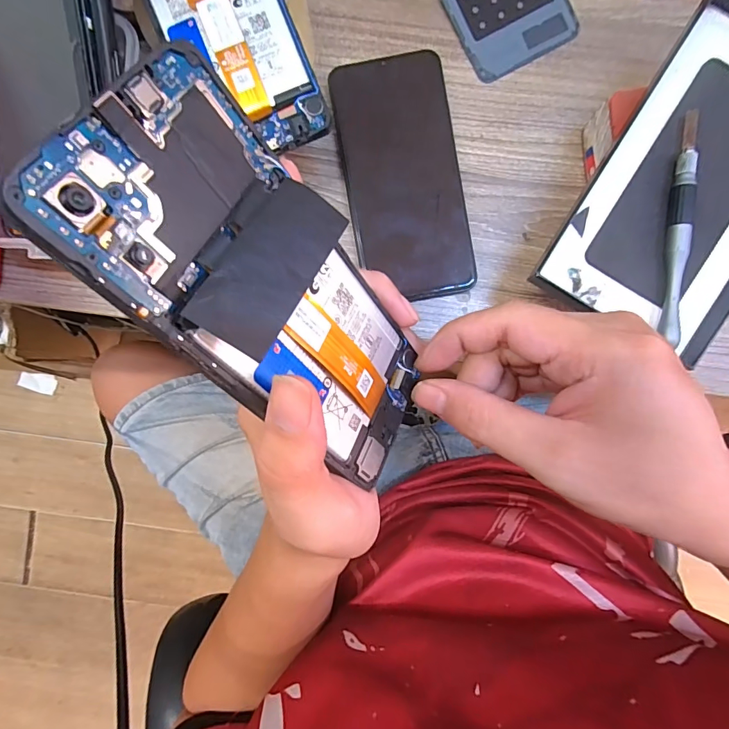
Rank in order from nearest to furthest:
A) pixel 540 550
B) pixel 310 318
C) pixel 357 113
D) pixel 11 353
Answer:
1. pixel 310 318
2. pixel 357 113
3. pixel 540 550
4. pixel 11 353

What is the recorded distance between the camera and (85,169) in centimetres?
10.4

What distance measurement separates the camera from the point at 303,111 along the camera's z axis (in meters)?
0.240

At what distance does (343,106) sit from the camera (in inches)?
11.27

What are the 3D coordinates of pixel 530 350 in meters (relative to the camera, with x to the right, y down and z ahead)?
(0.070, -0.006, 0.181)

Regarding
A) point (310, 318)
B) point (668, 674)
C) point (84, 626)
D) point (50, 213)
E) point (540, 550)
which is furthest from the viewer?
point (84, 626)

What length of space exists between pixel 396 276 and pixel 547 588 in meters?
0.230

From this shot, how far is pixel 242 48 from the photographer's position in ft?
0.776

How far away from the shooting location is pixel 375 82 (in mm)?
287

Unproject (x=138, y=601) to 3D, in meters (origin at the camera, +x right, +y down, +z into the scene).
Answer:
(-0.554, 0.581, 1.054)

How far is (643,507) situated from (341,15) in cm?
34.5

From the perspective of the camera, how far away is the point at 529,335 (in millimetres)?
180

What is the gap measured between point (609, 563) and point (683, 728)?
5.52 inches

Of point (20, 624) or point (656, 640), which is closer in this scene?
point (656, 640)

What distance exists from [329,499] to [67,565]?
1.248 m

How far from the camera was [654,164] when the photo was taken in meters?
0.248

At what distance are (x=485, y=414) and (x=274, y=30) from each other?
0.238 m

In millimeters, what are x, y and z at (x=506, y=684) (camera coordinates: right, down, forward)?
(74, 167, 225)

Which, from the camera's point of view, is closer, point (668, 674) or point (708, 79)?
point (668, 674)

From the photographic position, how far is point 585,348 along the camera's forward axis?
0.168 meters

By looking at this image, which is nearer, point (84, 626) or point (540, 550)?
point (540, 550)

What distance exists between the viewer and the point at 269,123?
9.47 inches

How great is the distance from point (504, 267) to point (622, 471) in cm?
16.9
